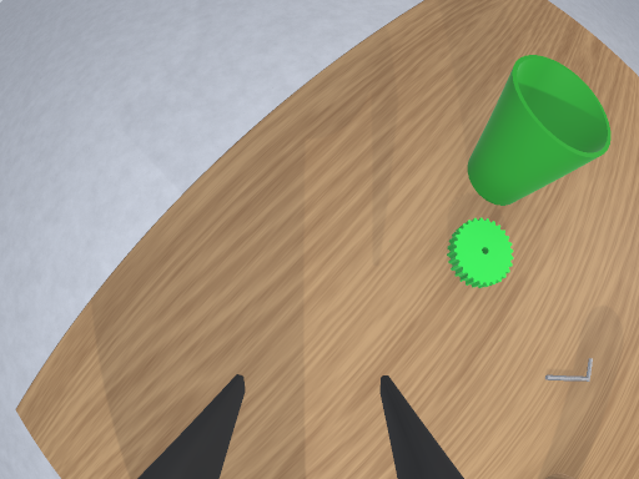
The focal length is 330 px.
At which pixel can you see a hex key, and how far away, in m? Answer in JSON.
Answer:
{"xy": [572, 377], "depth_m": 0.192}

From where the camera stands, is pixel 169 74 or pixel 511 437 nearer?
pixel 511 437

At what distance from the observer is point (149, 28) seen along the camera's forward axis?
1148mm

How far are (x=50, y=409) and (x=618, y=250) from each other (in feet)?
1.754

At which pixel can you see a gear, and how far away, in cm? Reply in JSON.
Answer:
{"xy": [481, 253], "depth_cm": 21.1}

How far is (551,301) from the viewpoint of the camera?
8.41 inches

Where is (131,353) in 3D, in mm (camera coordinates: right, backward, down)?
(-138, -206, 84)

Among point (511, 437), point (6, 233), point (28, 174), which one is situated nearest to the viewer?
point (511, 437)

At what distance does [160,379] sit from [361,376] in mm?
141

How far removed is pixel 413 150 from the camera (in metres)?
0.249

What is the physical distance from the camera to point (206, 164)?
0.931 m

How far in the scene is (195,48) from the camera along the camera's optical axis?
1085 millimetres

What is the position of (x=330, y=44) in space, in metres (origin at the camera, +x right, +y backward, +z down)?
(0.039, -1.070, -0.719)

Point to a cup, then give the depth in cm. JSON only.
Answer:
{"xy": [526, 144], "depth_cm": 15.7}

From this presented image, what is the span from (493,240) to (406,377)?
11.4 cm

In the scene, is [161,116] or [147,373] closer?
[147,373]

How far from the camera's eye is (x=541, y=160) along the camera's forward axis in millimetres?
156

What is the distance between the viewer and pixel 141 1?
48.36 inches

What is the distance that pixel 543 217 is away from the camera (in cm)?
23.3

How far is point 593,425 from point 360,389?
21.8 cm
